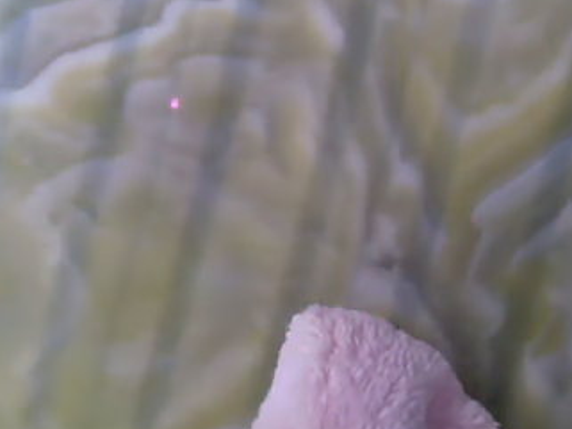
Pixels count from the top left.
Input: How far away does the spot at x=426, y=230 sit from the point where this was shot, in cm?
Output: Depth: 28.1 cm.
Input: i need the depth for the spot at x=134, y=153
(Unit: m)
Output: It's roughly 0.297 m from the lens.
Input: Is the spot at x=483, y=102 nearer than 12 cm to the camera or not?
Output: no
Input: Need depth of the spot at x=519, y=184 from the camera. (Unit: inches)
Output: Roughly 10.9 in.
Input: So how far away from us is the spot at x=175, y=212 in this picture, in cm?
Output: Roughly 29.5 cm.
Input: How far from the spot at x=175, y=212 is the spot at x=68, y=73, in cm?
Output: That's roughly 6.2 cm.
